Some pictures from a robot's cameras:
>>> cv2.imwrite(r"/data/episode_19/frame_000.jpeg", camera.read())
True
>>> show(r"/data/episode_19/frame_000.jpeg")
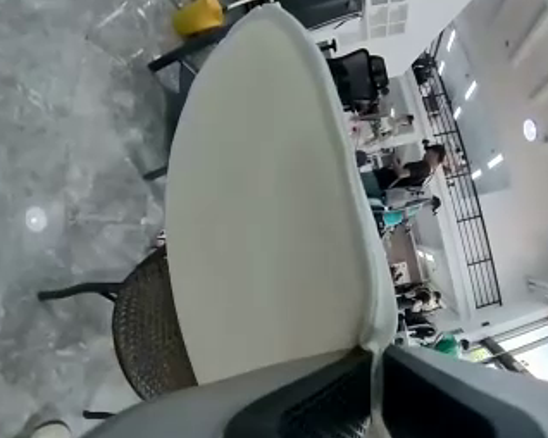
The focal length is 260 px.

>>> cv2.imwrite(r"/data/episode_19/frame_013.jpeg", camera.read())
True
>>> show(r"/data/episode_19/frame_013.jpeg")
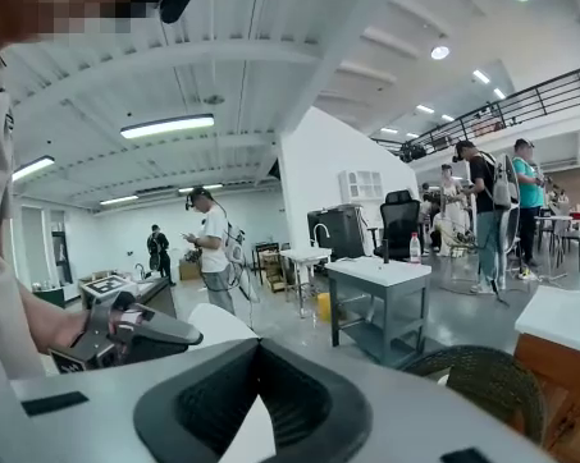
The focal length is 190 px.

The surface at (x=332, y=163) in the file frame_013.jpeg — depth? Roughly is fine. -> 3.9 meters
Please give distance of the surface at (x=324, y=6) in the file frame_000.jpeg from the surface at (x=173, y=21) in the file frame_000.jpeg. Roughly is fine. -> 1.3 meters
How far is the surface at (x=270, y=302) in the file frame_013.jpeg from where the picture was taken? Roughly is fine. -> 2.9 meters
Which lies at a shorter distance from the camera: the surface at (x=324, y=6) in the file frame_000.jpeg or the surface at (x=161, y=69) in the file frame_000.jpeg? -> the surface at (x=161, y=69) in the file frame_000.jpeg
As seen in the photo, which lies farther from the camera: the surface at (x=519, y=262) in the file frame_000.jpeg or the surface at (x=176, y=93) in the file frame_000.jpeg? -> the surface at (x=519, y=262) in the file frame_000.jpeg
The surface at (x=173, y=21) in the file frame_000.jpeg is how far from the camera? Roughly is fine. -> 1.5 meters
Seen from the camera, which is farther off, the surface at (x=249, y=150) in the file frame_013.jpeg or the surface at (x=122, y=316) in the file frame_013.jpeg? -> the surface at (x=249, y=150) in the file frame_013.jpeg
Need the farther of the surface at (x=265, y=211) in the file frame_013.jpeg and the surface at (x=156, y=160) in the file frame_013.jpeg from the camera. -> the surface at (x=265, y=211) in the file frame_013.jpeg
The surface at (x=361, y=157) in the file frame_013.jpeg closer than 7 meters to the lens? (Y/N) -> Y
